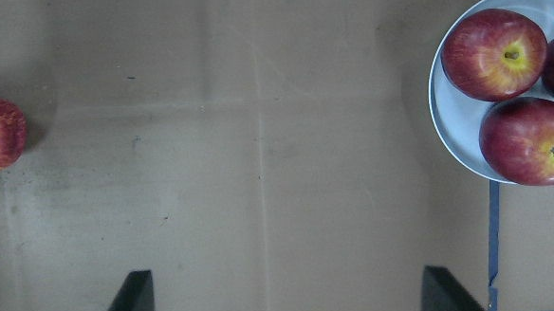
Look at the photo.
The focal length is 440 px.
Query: If the robot turned its wrist camera as little as possible so that the apple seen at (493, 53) just slipped out of view, would it turn right or left?
Result: Left.
Query: Rotating the image by a full turn, which half holds the plate seen at (457, 115), left or right?
Result: Right.
Query: Which half, bottom or top, does the apple occupy after the frame is given a three-quarter turn clockwise?
Result: Top.
Query: Pushing it away from the image centre, which direction does the plate seen at (457, 115) go: left or right?
Result: Right.
